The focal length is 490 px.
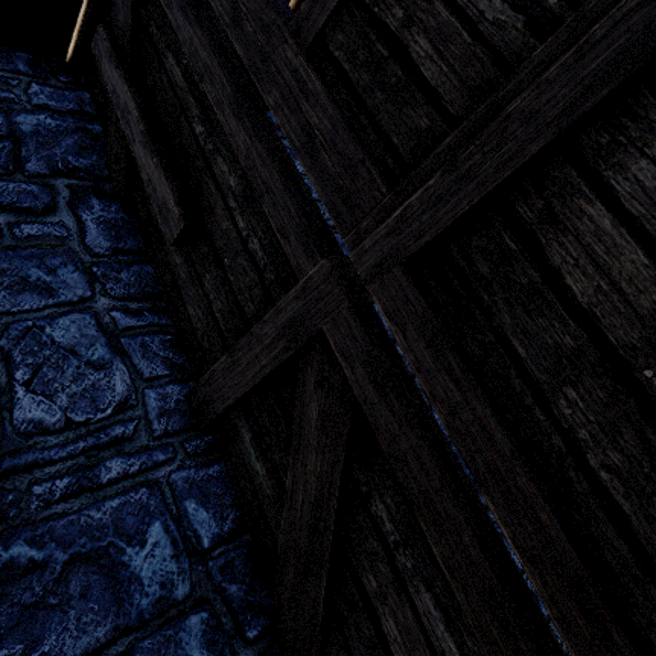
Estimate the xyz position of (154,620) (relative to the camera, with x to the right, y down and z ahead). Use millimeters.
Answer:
(-743, 1218, 2168)

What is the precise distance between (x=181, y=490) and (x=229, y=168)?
1.63 metres

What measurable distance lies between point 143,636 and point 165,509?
1.61ft

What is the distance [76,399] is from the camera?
7.75 ft

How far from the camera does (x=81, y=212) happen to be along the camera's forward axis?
9.42ft

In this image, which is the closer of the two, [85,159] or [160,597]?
[160,597]

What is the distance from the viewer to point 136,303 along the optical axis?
281 centimetres

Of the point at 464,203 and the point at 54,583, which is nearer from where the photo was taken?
the point at 464,203

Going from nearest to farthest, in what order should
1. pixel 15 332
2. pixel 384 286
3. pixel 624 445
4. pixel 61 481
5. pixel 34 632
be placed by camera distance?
pixel 624 445 < pixel 384 286 < pixel 34 632 < pixel 61 481 < pixel 15 332

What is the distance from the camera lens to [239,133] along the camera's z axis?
6.93ft

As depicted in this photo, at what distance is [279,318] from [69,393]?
1149mm

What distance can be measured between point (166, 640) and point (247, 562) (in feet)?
1.60

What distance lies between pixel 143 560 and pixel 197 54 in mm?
2404

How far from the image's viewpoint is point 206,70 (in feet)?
7.30

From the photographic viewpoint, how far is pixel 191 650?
7.24 feet

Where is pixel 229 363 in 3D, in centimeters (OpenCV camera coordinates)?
(-49, 16, 239)

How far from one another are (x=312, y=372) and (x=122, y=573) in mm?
1204

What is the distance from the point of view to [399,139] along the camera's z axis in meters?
1.62

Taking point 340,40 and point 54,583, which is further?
point 54,583

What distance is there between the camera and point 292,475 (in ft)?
7.21

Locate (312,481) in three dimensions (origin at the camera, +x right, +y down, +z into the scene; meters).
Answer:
(-0.07, 0.62, 2.11)

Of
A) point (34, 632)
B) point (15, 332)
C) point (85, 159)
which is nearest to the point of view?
point (34, 632)

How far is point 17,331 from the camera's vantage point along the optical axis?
2.33 m
